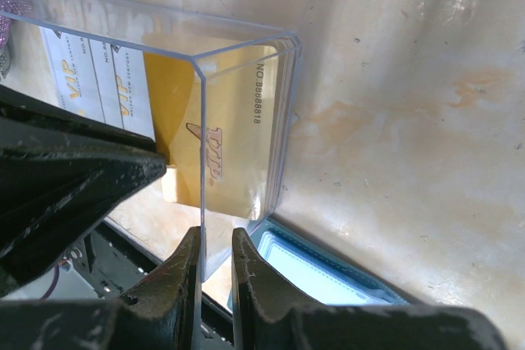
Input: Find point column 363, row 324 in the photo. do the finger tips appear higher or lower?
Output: higher
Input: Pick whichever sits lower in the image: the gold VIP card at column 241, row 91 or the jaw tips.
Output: the jaw tips
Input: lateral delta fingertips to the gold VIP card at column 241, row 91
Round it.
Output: right by 1 cm
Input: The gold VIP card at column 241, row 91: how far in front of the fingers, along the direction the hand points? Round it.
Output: 4 cm
